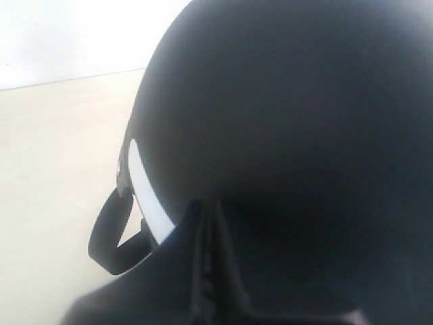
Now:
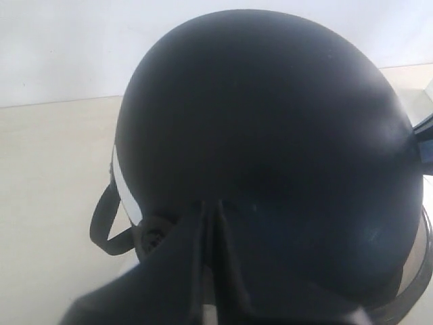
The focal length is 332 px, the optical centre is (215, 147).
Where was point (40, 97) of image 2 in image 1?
[21, 81]
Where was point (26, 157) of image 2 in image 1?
[11, 152]
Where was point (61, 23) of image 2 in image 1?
out of view
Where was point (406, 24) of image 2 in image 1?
out of view
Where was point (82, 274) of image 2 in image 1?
[87, 285]
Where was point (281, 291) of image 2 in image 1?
on the gripper
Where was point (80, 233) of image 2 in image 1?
[80, 238]
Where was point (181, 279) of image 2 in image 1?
on the gripper
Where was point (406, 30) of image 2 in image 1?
out of view
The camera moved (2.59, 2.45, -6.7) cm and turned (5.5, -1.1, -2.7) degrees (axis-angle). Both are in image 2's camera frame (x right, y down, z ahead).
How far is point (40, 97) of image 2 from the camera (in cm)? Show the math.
In image 1: (21, 81)
Lens distortion: small
With the camera's turn undone = (21, 81) rotated by (-5.5, 1.1, 2.7) degrees = (35, 105)
Shift in y = 105 − 97 = 8 px, too small to triangulate
Depth ≈ 63.0 cm
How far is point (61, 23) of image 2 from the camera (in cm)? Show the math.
In image 1: out of view, so can't triangulate
Depth ≈ 53.9 cm
